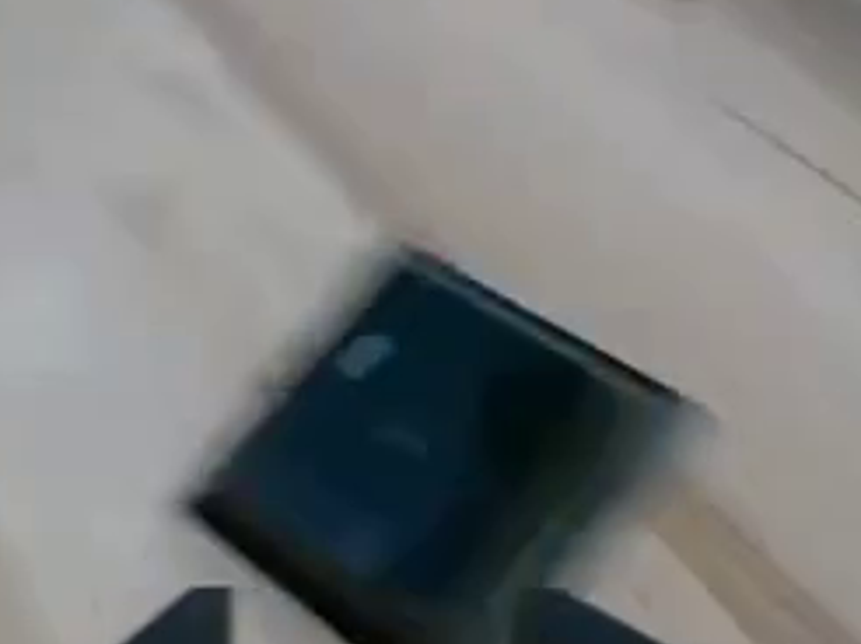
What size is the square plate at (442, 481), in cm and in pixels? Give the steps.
Actual size ~ 6.1 cm
Edges: (321, 613), (552, 327)
Size in the image = sqrt((552 - 321)**2 + (613 - 327)**2) = 368 px
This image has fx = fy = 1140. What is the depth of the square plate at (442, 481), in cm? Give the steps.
Distance from the camera = focal length * actual size / size in the image = 1140 * 6.1 / 368 = 18.9 cm
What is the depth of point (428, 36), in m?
0.223
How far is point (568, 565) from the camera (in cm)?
17.4
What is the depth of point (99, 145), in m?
0.241
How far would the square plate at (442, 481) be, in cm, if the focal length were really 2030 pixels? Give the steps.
Distance from the camera = focal length * actual size / size in the image = 2030 * 6.1 / 368 = 33.6 cm
